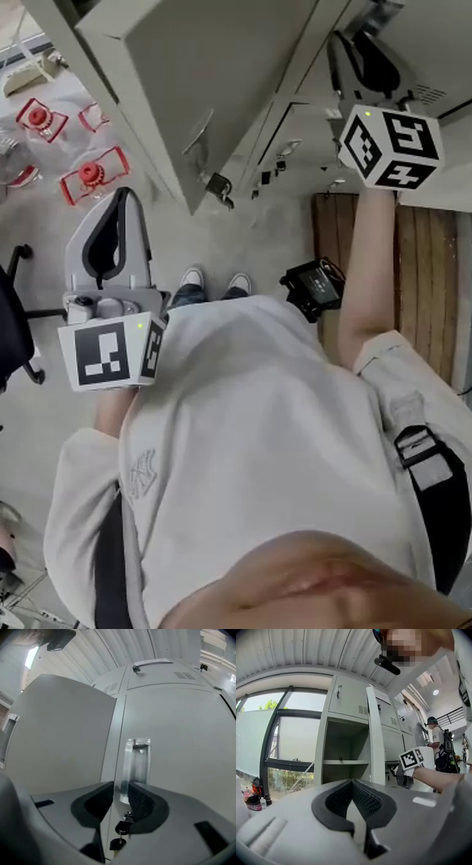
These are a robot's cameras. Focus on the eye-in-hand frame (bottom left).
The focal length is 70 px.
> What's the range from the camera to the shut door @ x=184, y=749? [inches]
Looking through the camera, the shut door @ x=184, y=749 is about 3.1in away.
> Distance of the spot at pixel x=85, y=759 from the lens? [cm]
The estimated depth of the spot at pixel x=85, y=759 from the camera is 12.2cm.
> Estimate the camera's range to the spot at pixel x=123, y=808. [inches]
The camera sees the spot at pixel x=123, y=808 at a depth of 3.5in.
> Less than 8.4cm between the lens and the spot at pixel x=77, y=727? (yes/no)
no
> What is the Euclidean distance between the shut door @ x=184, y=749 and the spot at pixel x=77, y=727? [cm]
Going straight from the shut door @ x=184, y=749 to the spot at pixel x=77, y=727 covers 18.6cm.
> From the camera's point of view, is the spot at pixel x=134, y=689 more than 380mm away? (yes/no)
no
